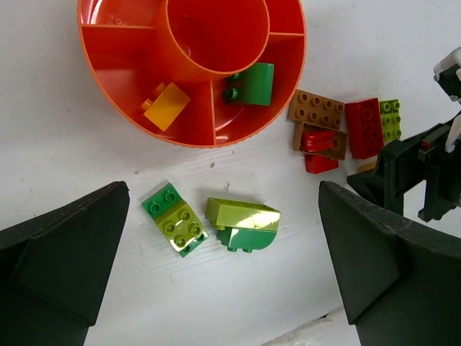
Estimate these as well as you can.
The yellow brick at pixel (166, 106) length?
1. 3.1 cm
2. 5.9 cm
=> 1
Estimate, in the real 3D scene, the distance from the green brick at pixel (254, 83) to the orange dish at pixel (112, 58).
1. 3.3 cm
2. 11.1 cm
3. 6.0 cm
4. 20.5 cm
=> 2
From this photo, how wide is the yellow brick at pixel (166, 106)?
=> 1.9 cm
